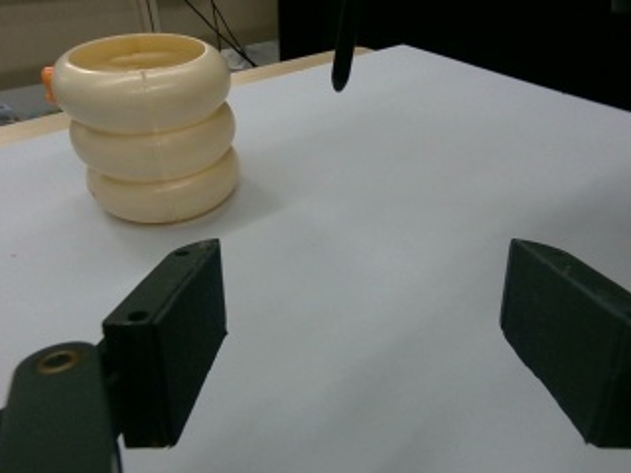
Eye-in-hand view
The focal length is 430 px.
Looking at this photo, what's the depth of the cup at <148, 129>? Depth: 24.1 cm.
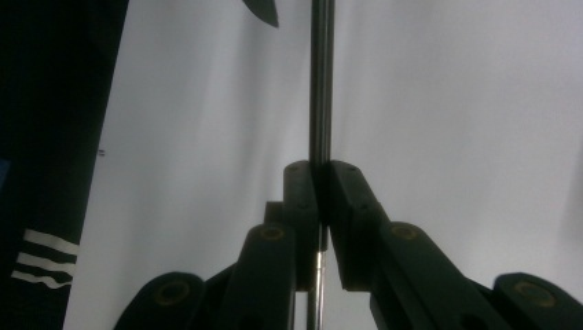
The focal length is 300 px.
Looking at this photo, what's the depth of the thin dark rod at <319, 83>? Depth: 8.6 cm.
